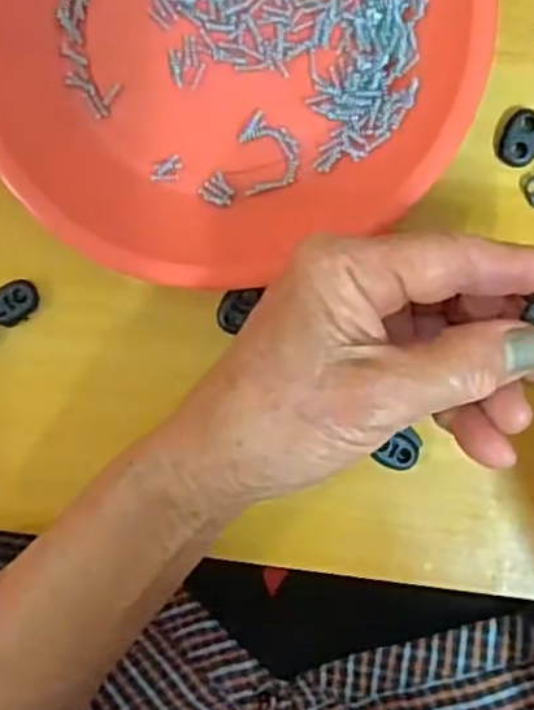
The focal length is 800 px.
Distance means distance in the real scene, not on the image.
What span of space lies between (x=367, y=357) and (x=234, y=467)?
0.053m

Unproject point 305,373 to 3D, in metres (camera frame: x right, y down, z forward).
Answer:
(0.012, 0.005, 0.242)

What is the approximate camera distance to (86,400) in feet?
1.105

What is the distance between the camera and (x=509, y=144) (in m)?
0.311

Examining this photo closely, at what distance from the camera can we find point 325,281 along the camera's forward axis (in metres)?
0.247

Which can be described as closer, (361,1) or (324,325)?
(324,325)

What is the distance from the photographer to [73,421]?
340 millimetres

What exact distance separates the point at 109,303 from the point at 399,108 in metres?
0.137

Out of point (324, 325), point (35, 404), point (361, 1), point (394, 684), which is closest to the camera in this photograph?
point (324, 325)

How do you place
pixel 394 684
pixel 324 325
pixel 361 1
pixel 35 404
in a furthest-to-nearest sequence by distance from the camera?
pixel 394 684
pixel 35 404
pixel 361 1
pixel 324 325

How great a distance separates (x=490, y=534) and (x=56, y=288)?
0.207m

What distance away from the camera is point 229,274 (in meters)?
0.303

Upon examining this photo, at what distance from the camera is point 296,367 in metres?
0.242

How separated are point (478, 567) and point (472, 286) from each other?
0.141m

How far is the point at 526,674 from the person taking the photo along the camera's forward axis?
372mm

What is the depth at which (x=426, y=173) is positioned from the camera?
0.974ft

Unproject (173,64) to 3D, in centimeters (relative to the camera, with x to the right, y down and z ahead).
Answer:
(-3.6, -11.3, 31.3)

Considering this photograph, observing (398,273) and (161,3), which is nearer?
(398,273)

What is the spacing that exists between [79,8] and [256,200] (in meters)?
0.101

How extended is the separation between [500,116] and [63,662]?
10.43 inches

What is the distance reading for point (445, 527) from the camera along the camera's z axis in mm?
338

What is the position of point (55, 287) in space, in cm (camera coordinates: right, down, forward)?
(-8.7, -2.8, 32.9)

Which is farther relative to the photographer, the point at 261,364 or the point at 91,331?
the point at 91,331
